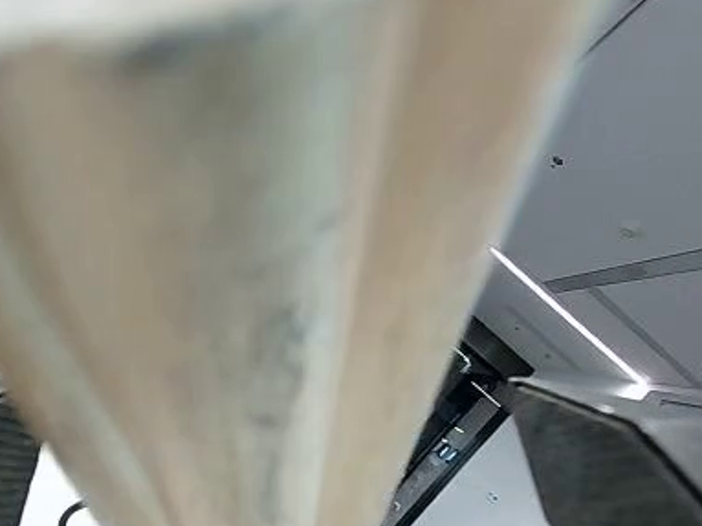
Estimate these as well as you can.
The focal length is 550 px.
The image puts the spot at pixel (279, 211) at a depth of 7.4 cm.
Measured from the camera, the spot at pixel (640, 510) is 6.5 cm away.
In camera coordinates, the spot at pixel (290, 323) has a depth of 7.3 cm.
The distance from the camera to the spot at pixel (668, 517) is 6.0 cm.
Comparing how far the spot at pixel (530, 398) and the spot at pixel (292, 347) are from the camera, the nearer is the spot at pixel (292, 347).
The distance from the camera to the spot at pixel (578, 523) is 7.5 cm.
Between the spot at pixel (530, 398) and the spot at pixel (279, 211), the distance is 5.2 cm.
